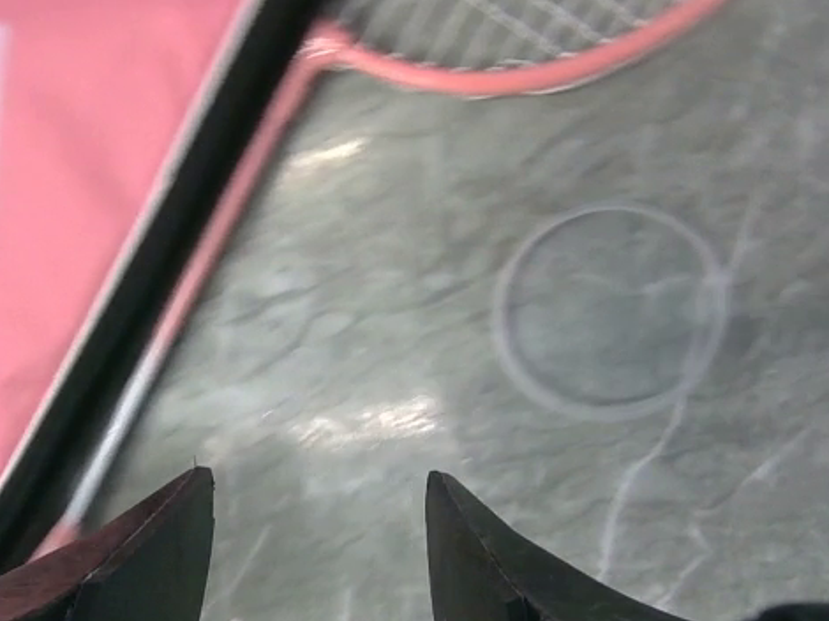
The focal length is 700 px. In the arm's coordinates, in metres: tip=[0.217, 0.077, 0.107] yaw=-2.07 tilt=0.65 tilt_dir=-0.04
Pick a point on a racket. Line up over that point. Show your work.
Racket: pixel (463, 39)
Going straight down, the gripper lands at: (420, 375)
Gap right in the image: about 0.012 m
Gap up in the image: about 0.102 m
Image right, in the arm's axes = (cos(yaw), sin(yaw)) = (cos(-2.07), sin(-2.07)) = (-0.479, -0.878)
Image up, in the arm's axes = (-sin(yaw), cos(yaw)) = (0.878, -0.479)
Move = gap right * image right + gap up * image up = 0.012 * (-0.479, -0.878) + 0.102 * (0.878, -0.479) = (0.084, -0.059) m
New position = tip + move = (0.217, 0.077) + (0.084, -0.059) = (0.301, 0.018) m
Length of the move = sqrt(0.084^2 + (-0.059)^2) = 0.103 m
Lined up already (within 0.02 m)? 0.103 >= 0.02, so no
